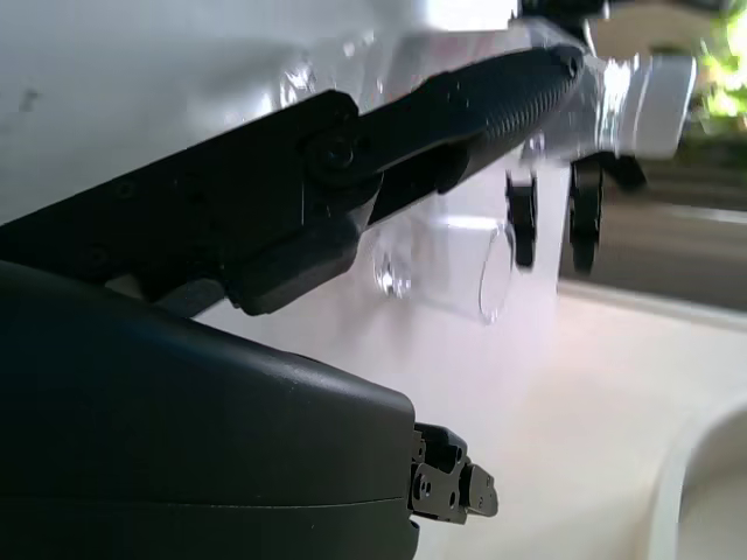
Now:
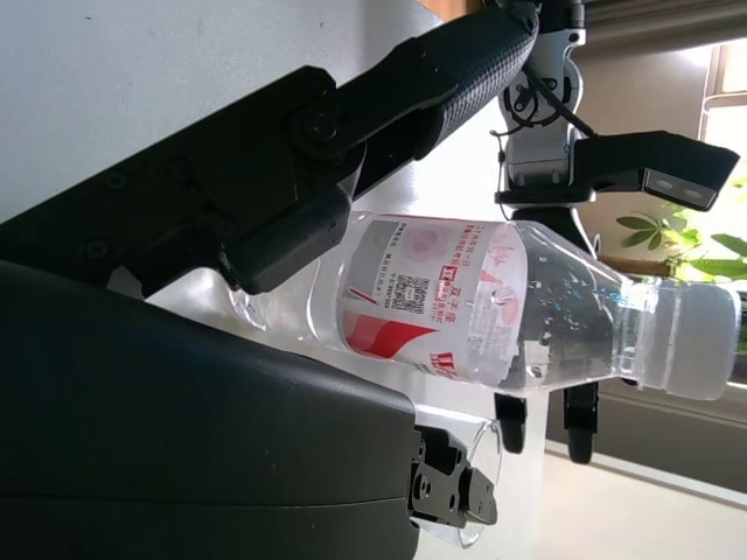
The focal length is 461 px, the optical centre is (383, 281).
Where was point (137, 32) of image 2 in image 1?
out of view
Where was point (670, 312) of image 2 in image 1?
[639, 91]
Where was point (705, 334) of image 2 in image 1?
[663, 105]
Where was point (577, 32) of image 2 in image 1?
out of view
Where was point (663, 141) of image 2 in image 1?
out of view
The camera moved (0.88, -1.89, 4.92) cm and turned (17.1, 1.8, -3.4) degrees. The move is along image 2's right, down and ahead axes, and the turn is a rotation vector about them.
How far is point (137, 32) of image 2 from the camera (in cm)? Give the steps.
Match in image 1: out of view, so can't triangulate
Estimated depth ≈ 15.0 cm
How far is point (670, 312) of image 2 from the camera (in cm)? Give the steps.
Match in image 1: (639, 91)
Lens distortion: small
Corrected for the turn = (639, 91) rotated by (-17.1, -1.8, 3.4) degrees = (610, 253)
Shift in x = 610 - 670 = -60 px
Pixels from centre = 610 - 383 = 227 px
Depth = (focal length × move right - pixels from centre × move ahead) / shift = (461 × 0.88 - 227 × 4.92) / (-60) = (405.68 - 1116.84) / (-60) = -711.16 / (-60) = 11.9 cm
